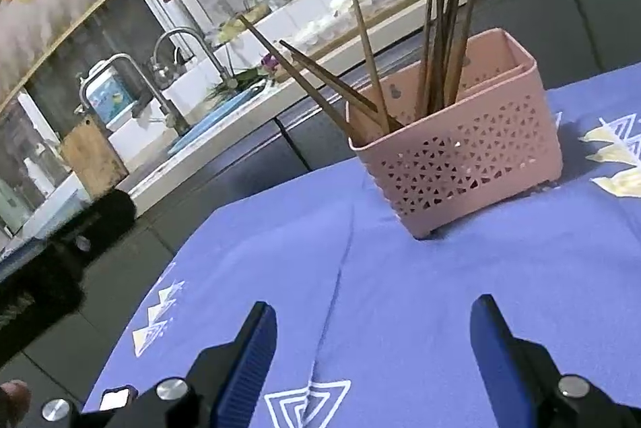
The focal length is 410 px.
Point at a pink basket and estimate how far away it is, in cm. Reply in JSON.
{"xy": [487, 148], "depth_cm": 32.3}
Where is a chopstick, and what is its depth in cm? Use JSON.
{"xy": [336, 84], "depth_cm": 38.6}
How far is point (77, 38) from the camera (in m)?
1.13
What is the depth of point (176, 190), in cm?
82.8
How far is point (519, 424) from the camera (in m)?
0.07
